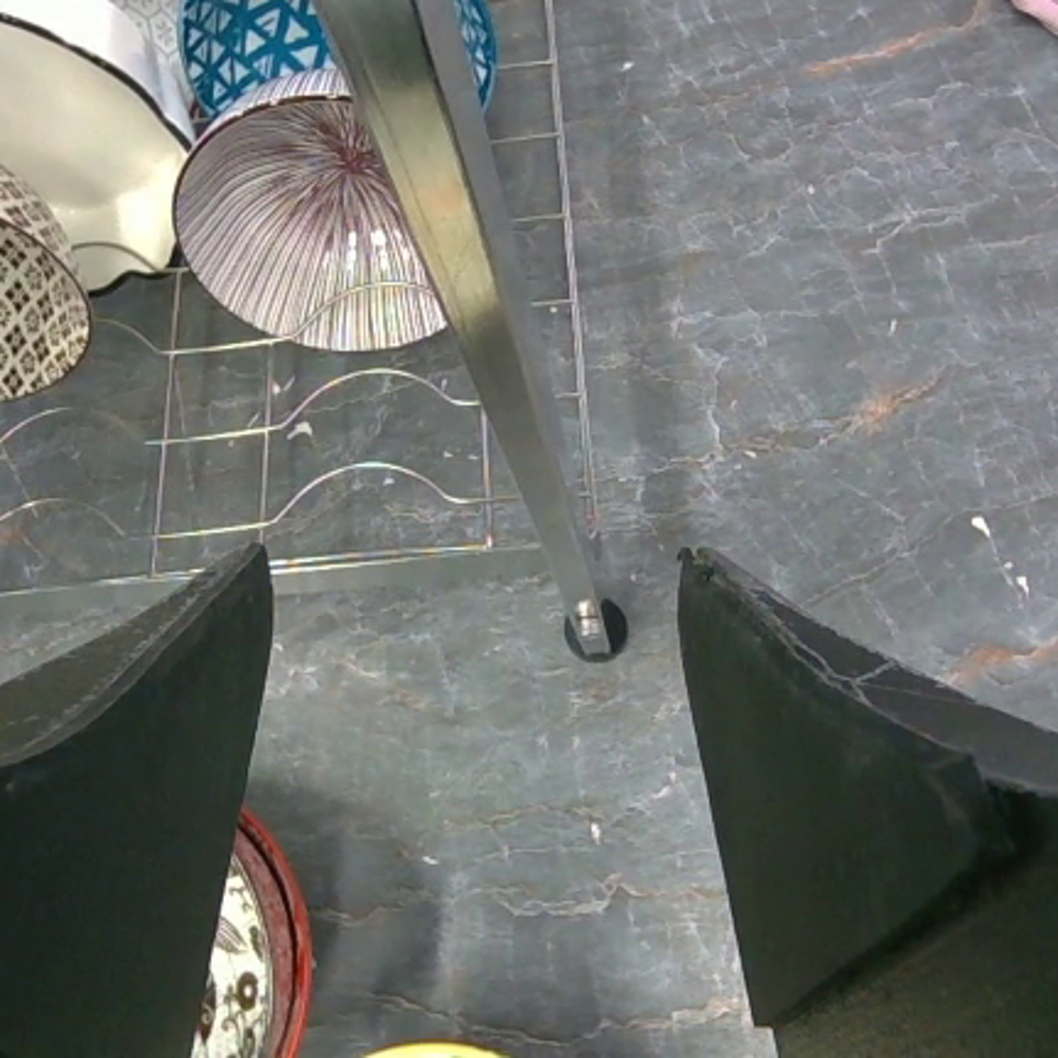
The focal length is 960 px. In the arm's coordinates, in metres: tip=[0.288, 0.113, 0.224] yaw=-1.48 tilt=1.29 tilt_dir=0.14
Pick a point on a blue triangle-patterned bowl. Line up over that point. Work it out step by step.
Blue triangle-patterned bowl: pixel (251, 28)
Going straight down, the gripper lands at: (578, 746)
Offset right in the picture ≈ -0.094 m
Offset up in the picture ≈ 0.225 m
Picture right, in the arm's axes = (cos(yaw), sin(yaw)) = (cos(-1.48), sin(-1.48)) = (0.091, -0.996)
Picture up, in the arm's axes = (-sin(yaw), cos(yaw)) = (0.996, 0.091)
Move = offset right × picture right + offset up × picture up = -0.094 × (0.091, -0.996) + 0.225 × (0.996, 0.091) = (0.216, 0.114) m
Target = tip + move = (0.288, 0.113) + (0.216, 0.114) = (0.504, 0.227) m
Distance to move = √(0.216² + 0.114²) = 0.244 m
Lined up already (within 0.02 m)? 0.244 ≥ 0.02, so no
